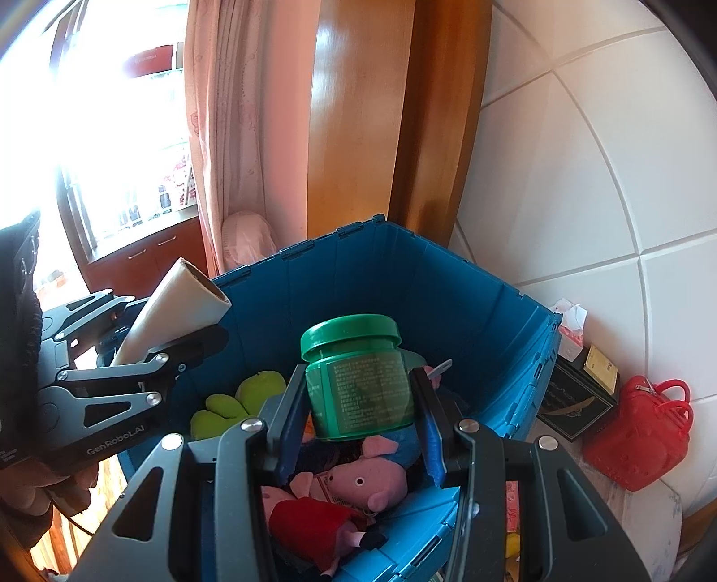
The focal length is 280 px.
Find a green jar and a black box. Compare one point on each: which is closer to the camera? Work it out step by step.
Green jar: at (357, 378), depth ≈ 8.9 cm
Black box: at (573, 403), depth ≈ 44.5 cm
Depths: 8.9 < 44.5
Answer: green jar
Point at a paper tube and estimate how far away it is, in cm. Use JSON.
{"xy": [185, 304], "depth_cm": 13.1}
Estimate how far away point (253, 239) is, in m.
1.104
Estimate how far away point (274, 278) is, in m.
0.412
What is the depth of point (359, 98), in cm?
49.4
